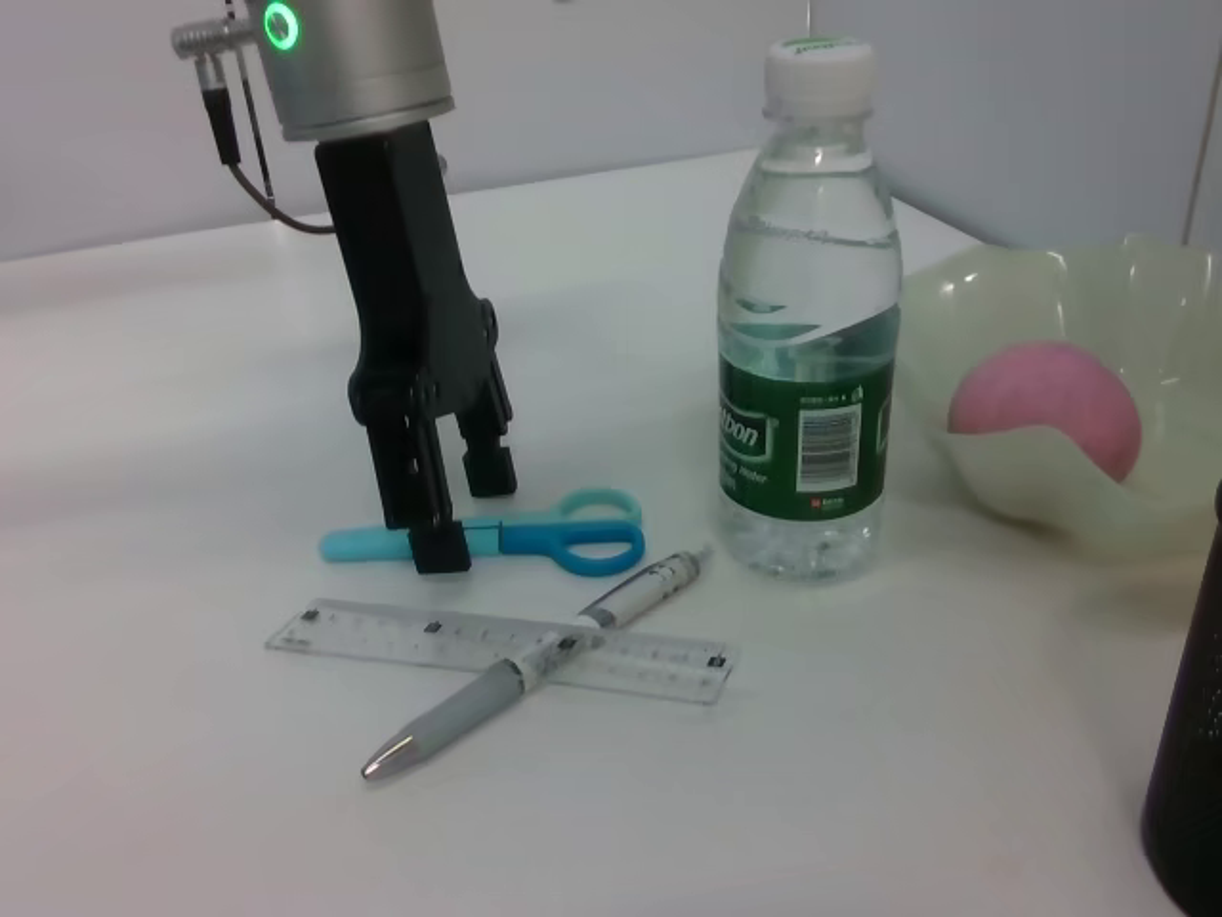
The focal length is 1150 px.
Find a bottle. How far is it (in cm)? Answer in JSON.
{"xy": [808, 291], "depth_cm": 36.1}
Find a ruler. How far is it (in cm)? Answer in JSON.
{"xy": [631, 663], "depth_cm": 38.1}
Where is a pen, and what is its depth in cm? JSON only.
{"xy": [506, 682], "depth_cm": 36.5}
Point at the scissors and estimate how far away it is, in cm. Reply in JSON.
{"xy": [548, 533], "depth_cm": 44.2}
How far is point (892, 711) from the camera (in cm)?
35.9
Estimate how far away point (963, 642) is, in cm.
38.5
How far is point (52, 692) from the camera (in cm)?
38.2
